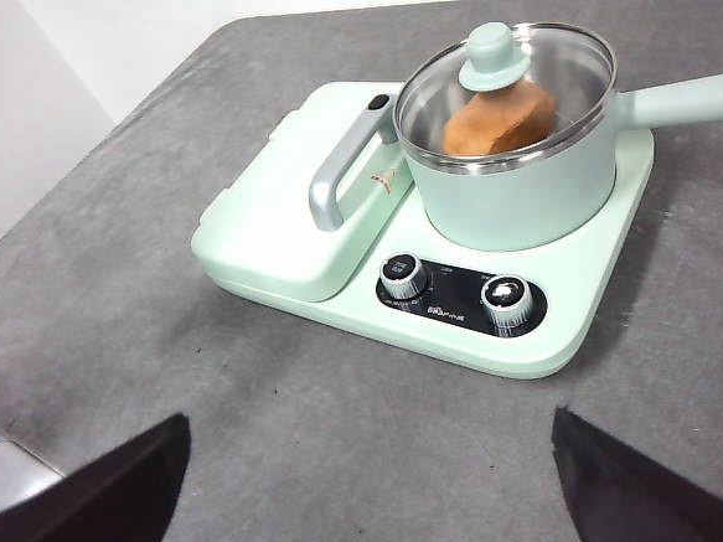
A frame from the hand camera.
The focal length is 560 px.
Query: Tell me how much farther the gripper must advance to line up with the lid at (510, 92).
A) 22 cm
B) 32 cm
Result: B
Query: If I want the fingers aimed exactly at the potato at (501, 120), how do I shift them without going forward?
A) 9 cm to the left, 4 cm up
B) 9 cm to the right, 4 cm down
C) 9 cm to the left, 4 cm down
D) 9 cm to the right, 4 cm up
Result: D
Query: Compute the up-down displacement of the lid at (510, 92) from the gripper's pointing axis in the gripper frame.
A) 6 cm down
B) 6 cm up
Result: B
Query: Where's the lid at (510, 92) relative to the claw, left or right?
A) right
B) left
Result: A
